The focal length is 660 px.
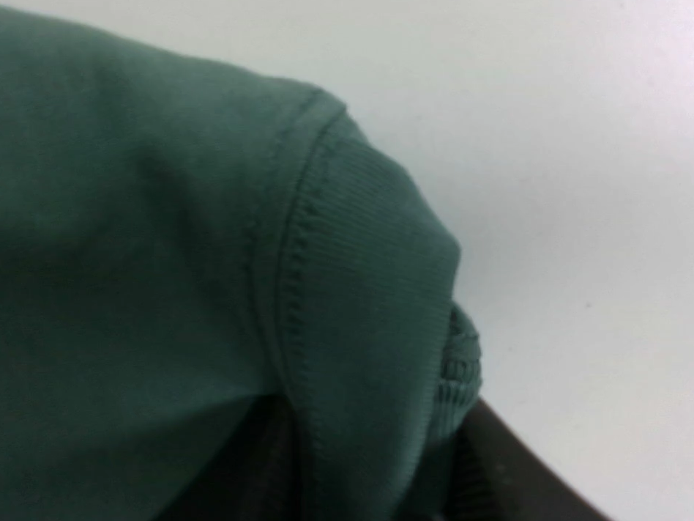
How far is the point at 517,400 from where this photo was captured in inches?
4.84

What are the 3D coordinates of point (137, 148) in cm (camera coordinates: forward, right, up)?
(10.8, -3.4, 1.8)

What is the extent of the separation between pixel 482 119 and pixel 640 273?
1.50 inches

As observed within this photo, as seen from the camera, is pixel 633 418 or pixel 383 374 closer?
pixel 383 374

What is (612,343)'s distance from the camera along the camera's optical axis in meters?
0.12

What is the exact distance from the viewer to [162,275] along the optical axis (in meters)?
0.11

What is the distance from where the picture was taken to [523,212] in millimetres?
113

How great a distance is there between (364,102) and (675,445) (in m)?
0.08

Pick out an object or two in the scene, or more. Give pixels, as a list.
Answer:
- ribbed band [369,289]

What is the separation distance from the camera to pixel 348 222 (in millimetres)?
101

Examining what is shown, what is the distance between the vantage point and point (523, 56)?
110mm

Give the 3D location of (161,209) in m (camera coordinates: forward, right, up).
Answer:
(0.109, -0.030, 0.008)

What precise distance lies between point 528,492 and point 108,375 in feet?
0.24

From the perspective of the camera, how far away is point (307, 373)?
101 millimetres

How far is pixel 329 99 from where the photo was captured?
0.11 metres

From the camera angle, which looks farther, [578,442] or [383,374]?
[578,442]

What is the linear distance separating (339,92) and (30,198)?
5.4 cm
